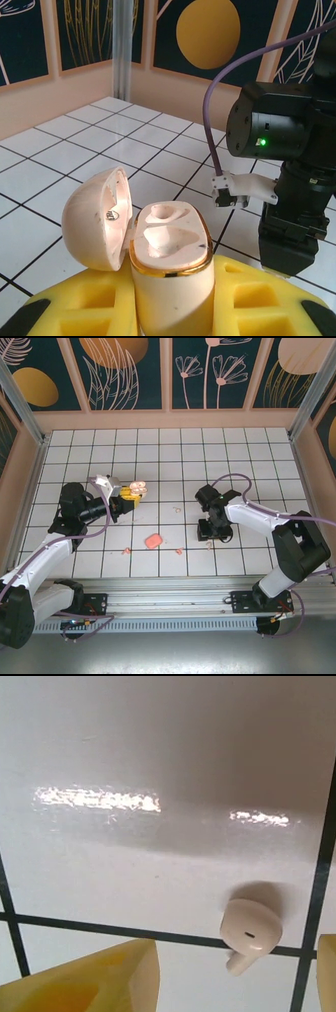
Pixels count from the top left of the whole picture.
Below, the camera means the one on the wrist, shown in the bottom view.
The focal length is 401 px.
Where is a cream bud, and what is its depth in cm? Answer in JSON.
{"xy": [250, 930], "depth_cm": 11.9}
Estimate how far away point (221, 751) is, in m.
0.101
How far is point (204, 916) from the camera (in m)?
0.125
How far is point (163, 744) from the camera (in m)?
0.102
